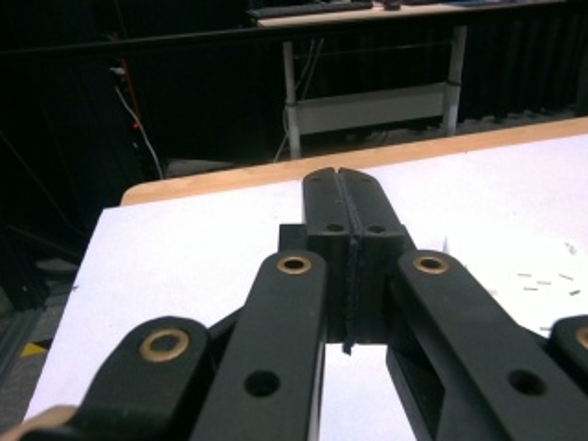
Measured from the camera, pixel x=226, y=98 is 192.7 centimeters away.
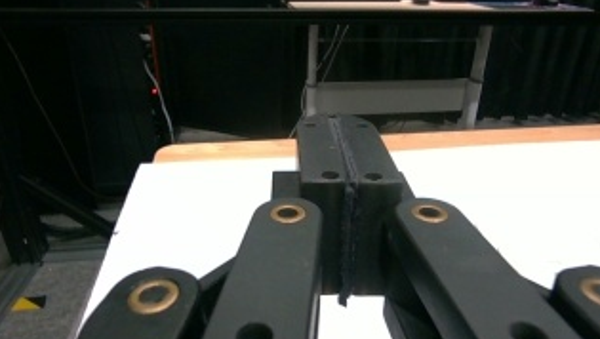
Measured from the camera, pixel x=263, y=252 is 6.6 centimeters away.
